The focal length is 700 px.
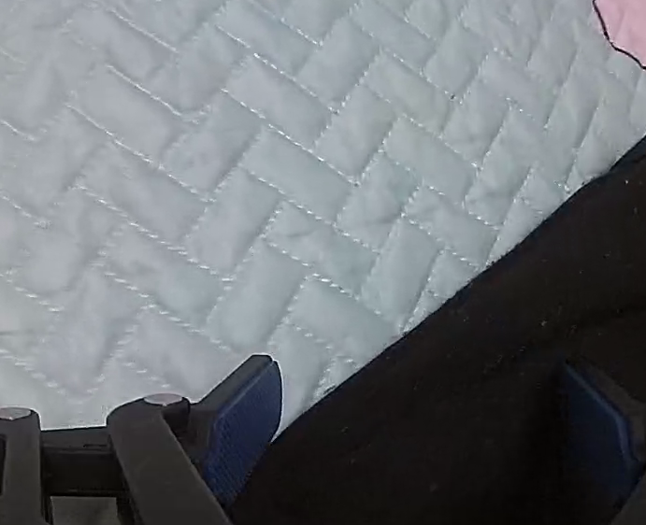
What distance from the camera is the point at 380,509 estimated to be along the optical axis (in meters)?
0.142

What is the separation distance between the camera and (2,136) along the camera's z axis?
0.142 meters

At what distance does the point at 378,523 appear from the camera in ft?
0.464

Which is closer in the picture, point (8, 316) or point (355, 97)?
point (8, 316)

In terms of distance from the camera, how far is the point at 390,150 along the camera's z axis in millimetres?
177

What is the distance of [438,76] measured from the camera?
189mm

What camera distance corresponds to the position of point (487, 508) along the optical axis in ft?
0.489

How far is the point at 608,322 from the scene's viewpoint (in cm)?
17.4

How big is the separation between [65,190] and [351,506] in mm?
91

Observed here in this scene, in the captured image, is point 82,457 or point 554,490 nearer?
point 82,457

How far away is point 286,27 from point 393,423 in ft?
0.339

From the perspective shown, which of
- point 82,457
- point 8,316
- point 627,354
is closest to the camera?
point 82,457

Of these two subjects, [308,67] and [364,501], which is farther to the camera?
[308,67]

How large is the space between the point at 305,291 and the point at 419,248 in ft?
0.107

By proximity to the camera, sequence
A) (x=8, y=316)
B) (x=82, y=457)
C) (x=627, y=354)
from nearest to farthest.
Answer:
(x=82, y=457) → (x=8, y=316) → (x=627, y=354)

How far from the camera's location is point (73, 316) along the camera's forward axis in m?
0.139

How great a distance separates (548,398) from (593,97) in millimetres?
107

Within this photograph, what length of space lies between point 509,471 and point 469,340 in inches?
1.27

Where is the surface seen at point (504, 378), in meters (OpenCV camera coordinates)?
(0.041, 0.027, 0.156)

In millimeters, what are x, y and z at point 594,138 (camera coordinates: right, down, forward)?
(85, -39, 205)

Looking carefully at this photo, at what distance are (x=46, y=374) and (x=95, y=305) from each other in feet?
0.059

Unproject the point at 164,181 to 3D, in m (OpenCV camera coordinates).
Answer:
(-0.036, -0.018, 0.154)

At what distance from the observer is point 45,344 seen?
5.35 inches
